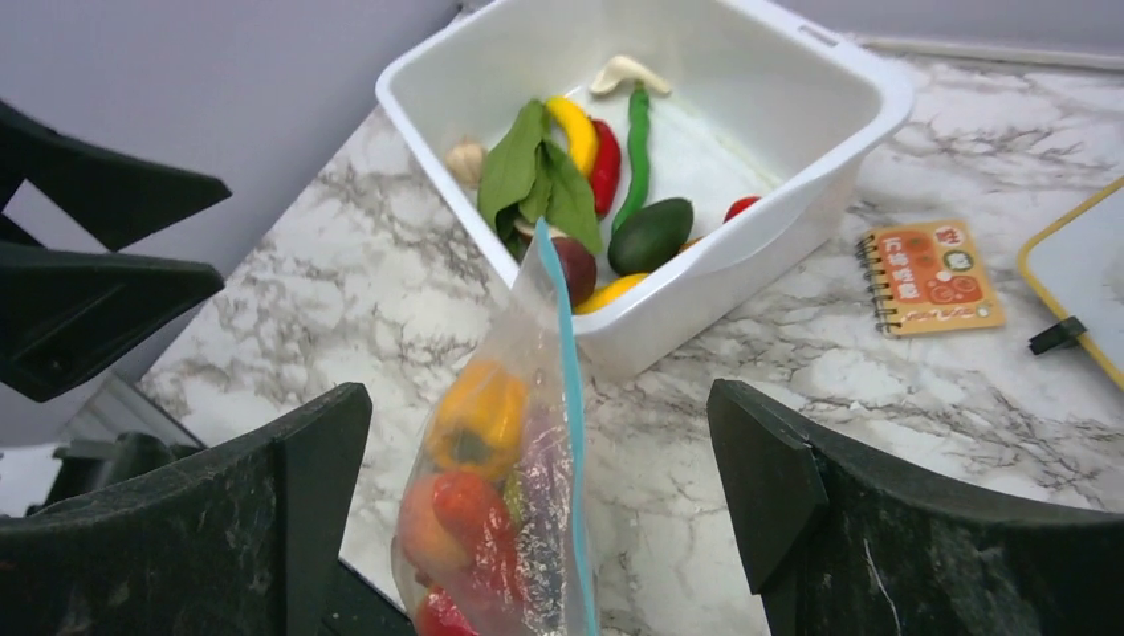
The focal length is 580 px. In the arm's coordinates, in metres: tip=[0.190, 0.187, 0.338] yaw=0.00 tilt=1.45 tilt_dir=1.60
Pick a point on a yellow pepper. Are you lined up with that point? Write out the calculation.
Yellow pepper: pixel (473, 436)
Going straight down, the gripper lands at: (683, 578)
Gap right in the picture ≈ -0.119 m
Gap up in the picture ≈ 0.080 m
Picture right, in the arm's axes = (cos(yaw), sin(yaw)) = (cos(0.00), sin(0.00)) = (1.000, 0.000)
Picture up, in the arm's axes = (-sin(yaw), cos(yaw)) = (0.000, 1.000)
Move = gap right * picture right + gap up * picture up = -0.119 * (1.000, 0.000) + 0.080 * (0.000, 1.000) = (-0.119, 0.080) m
New position = tip + move = (0.190, 0.187) + (-0.119, 0.080) = (0.071, 0.267) m
Length of the move = sqrt((-0.119)^2 + 0.080^2) = 0.143 m
Lined up (within 0.02 m)? 0.143 >= 0.02, so no
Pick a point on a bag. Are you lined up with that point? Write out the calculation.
Bag: pixel (489, 549)
Going straight down, the gripper lands at: (683, 578)
Gap right in the picture ≈ -0.104 m
Gap up in the picture ≈ 0.006 m
Picture right, in the arm's axes = (cos(yaw), sin(yaw)) = (cos(0.00), sin(0.00)) = (1.000, 0.000)
Picture up, in the arm's axes = (-sin(yaw), cos(yaw)) = (0.000, 1.000)
Move = gap right * picture right + gap up * picture up = -0.104 * (1.000, 0.000) + 0.006 * (0.000, 1.000) = (-0.104, 0.006) m
New position = tip + move = (0.190, 0.187) + (-0.104, 0.006) = (0.086, 0.193) m
Length of the move = sqrt((-0.104)^2 + 0.006^2) = 0.104 m
Lined up (within 0.02 m)? 0.104 >= 0.02, so no
